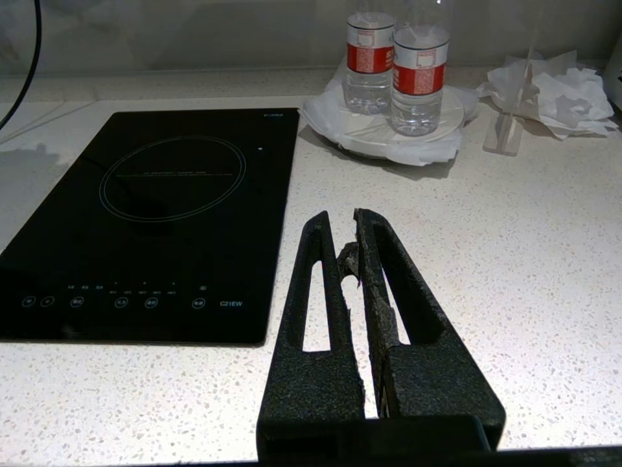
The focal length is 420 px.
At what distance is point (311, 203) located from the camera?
50.6 cm

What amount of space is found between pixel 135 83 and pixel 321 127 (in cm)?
37.1

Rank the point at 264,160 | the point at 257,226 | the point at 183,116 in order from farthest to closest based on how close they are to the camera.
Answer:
the point at 183,116, the point at 264,160, the point at 257,226

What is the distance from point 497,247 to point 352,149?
219 mm

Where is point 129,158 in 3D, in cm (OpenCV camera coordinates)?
(-25.7, -10.5, 59.3)

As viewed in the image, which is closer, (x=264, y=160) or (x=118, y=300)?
(x=118, y=300)

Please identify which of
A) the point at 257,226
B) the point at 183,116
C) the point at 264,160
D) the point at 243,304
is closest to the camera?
the point at 243,304

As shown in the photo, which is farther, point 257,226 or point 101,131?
point 101,131

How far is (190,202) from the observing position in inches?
20.29

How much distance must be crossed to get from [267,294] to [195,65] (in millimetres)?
483

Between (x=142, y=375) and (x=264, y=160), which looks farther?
(x=264, y=160)

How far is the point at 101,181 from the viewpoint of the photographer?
0.558 m

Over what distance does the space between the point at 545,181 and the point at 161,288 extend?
0.469m

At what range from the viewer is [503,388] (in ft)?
1.089

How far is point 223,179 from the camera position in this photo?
546 mm

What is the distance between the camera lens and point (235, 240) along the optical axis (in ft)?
1.521

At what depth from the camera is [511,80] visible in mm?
621

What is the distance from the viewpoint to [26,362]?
37.1 centimetres

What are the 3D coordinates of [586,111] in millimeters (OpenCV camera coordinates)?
(389, -172, 581)

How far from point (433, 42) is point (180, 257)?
36.6 cm

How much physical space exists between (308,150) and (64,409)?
0.410 m

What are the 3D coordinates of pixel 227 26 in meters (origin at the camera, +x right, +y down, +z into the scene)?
(-0.133, -0.327, 0.662)

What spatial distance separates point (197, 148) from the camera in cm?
60.3
